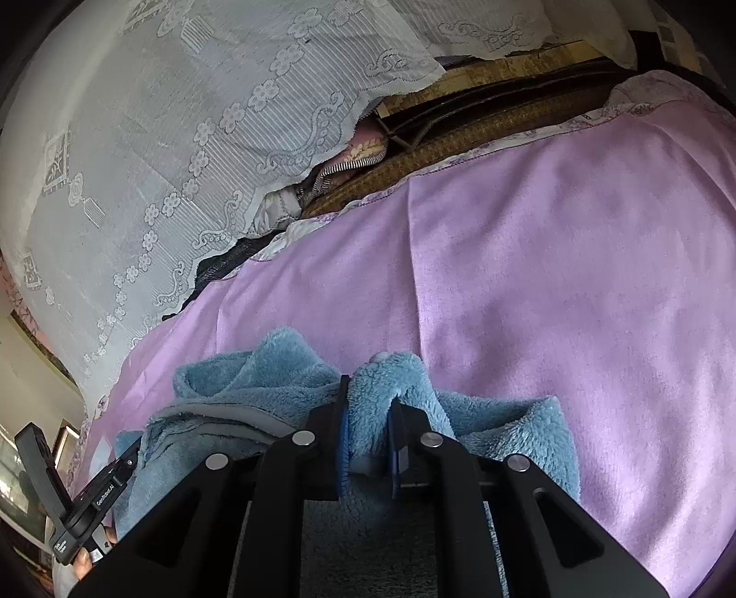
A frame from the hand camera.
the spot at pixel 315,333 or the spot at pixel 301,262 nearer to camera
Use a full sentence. When the spot at pixel 315,333 and the spot at pixel 301,262 are compared by distance to the camera, the closer is the spot at pixel 315,333.
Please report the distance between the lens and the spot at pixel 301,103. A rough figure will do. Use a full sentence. The spot at pixel 301,103 lies at roughly 30 centimetres from the camera.
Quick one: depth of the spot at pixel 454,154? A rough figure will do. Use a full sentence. The range from the camera to the spot at pixel 454,154 is 33 centimetres.
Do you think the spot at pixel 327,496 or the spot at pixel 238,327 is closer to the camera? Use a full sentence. In the depth comparison of the spot at pixel 327,496 and the spot at pixel 238,327, the closer one is the spot at pixel 327,496.
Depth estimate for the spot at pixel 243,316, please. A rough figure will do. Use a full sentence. The distance between the lens and the spot at pixel 243,316 is 28 centimetres.
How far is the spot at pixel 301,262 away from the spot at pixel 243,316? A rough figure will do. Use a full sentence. The spot at pixel 243,316 lies at a distance from the spot at pixel 301,262 of about 9 centimetres.
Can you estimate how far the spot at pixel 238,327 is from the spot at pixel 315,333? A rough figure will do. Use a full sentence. From the spot at pixel 315,333 to the spot at pixel 238,327 it is 12 centimetres.
